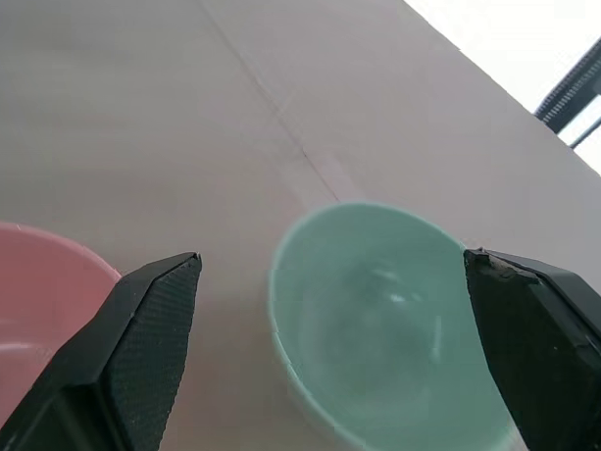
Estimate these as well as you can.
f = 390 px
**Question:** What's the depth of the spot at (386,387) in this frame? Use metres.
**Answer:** Looks like 0.214 m.

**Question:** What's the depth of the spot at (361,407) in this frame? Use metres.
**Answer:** Looks like 0.200 m.

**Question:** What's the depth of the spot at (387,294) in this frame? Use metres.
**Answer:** Looks like 0.236 m.

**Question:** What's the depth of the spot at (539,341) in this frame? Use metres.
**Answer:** Looks like 0.069 m.

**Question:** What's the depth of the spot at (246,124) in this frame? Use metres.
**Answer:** Looks like 0.323 m.

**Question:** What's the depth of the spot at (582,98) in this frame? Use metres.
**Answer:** Looks like 0.720 m.

